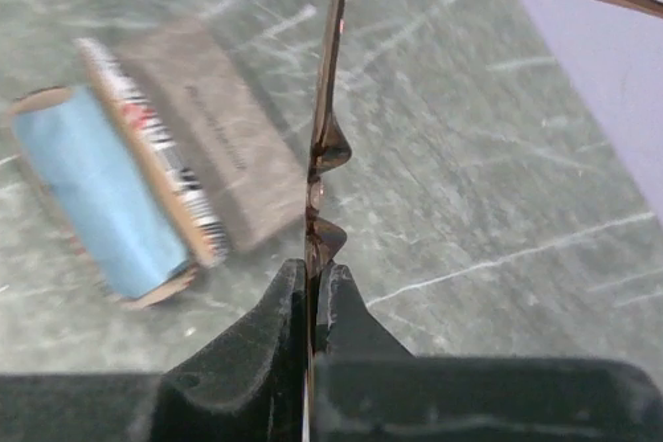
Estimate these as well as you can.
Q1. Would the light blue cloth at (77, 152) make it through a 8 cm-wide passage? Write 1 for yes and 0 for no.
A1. 1

